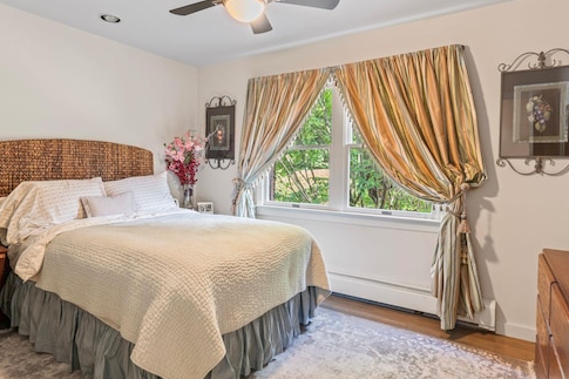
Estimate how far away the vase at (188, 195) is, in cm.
408.6
